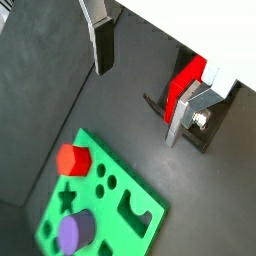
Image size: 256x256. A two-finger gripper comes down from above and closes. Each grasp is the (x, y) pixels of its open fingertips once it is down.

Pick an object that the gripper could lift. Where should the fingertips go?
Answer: [[74, 182], [79, 140]]

